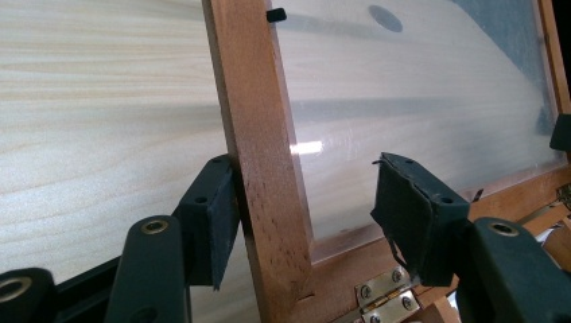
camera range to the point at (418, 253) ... 3.0 in
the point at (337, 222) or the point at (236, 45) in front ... The point at (236, 45)
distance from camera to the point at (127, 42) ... 7.1 in
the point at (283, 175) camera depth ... 3.4 in
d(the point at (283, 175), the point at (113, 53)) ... 5.8 in
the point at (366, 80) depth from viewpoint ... 10.4 in
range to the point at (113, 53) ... 6.7 in
